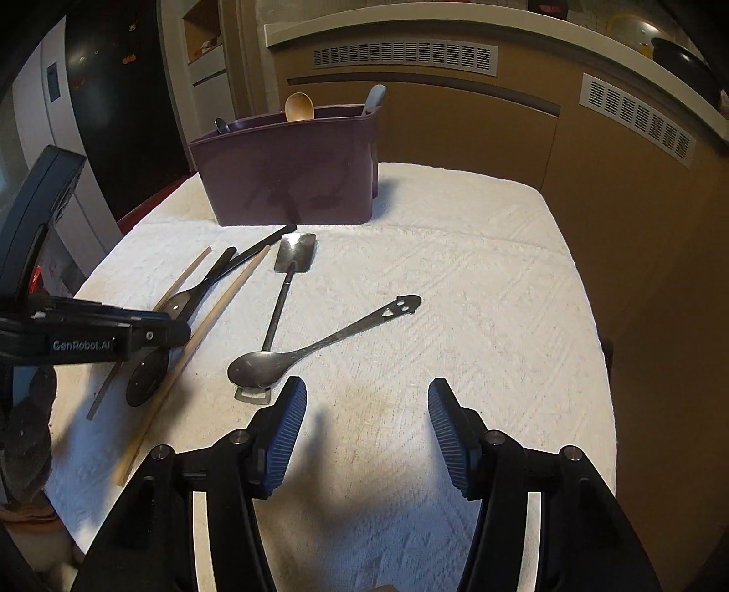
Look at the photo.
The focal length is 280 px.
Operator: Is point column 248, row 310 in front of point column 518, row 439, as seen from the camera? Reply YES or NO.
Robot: NO.
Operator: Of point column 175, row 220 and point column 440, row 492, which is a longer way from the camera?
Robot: Point column 175, row 220.
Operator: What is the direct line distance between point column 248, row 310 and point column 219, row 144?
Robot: Roughly 6.3 inches.
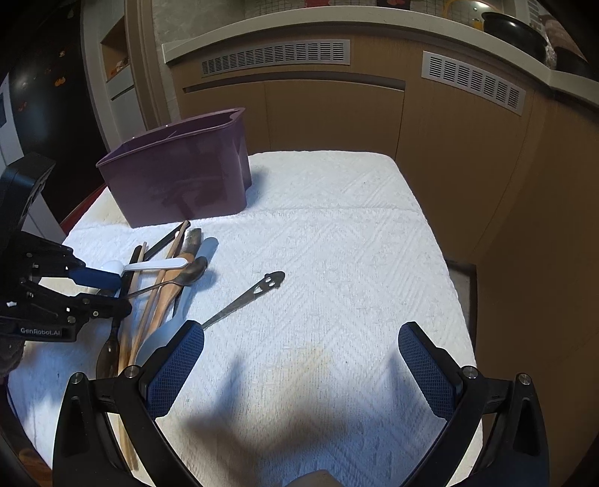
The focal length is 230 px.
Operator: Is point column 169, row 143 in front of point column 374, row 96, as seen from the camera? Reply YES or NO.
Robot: YES.
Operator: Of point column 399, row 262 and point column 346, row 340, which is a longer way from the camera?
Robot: Point column 399, row 262.
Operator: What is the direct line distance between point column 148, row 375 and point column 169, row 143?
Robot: Roughly 8.1 inches.
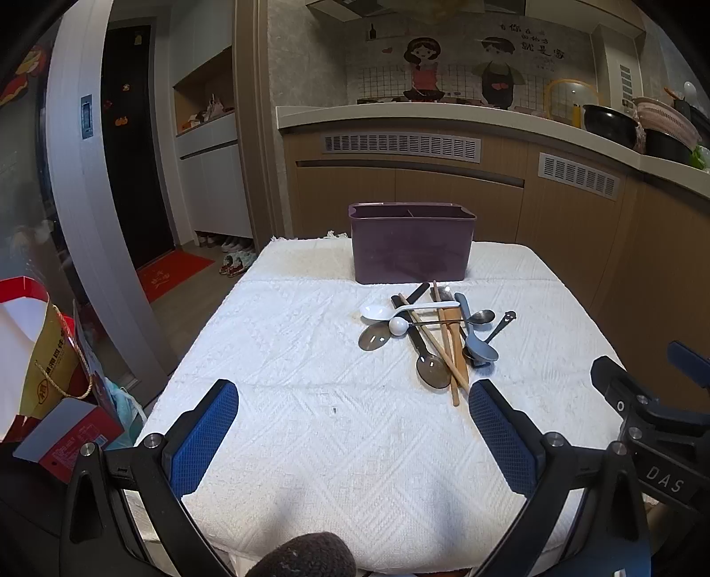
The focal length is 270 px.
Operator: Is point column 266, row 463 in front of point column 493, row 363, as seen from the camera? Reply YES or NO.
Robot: YES.
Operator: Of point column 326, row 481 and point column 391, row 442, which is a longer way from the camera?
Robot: Point column 391, row 442.
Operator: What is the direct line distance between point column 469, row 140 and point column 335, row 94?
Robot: Roughly 36.4 inches.
